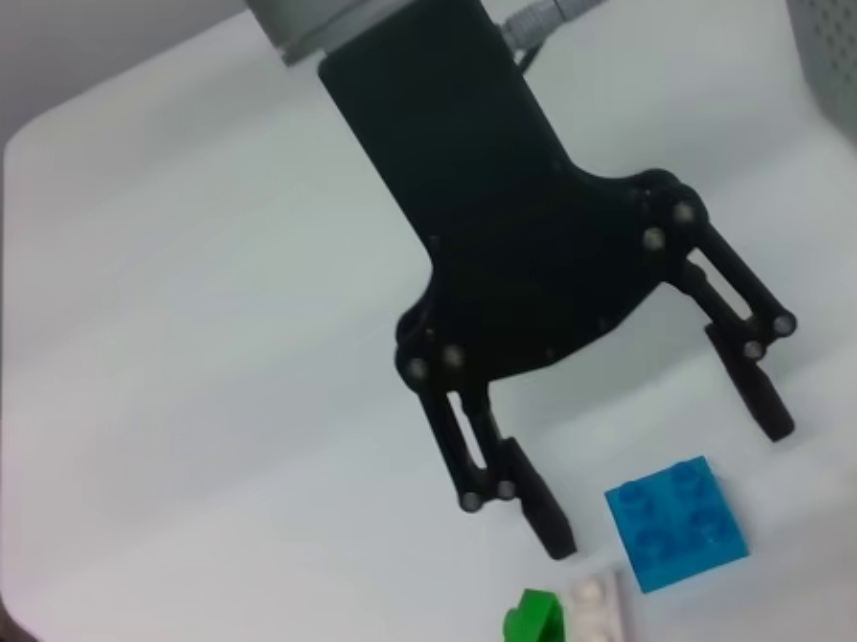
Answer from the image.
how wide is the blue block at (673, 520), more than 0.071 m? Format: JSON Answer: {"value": false}
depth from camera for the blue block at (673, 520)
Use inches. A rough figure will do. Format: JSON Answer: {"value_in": 13}
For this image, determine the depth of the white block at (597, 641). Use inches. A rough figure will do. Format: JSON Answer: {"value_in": 12}
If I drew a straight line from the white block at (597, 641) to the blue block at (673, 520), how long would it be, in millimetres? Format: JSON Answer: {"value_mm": 41}
